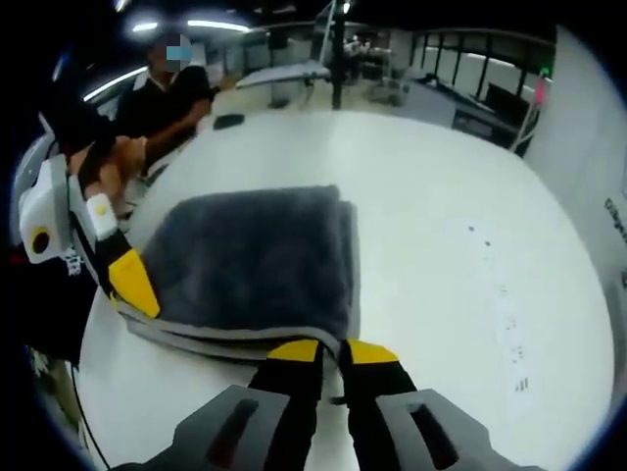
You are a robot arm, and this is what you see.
Find the distance between the towel seen at (260, 255) and the white table seen at (441, 196).
1: 28.2 cm 2: 18.1 cm
1
What distance is there between pixel (329, 160) and pixel (469, 126)?
1: 337.7 cm 2: 207.8 cm
2
The white table seen at (441, 196) — depth?
1: 29.3 cm 2: 14.7 cm 3: 116.0 cm 4: 58.3 cm
1
I want to know how far the towel seen at (260, 255) is from the camera.
1: 18.4 cm 2: 7.5 cm 3: 4.8 cm 4: 11.8 cm
1
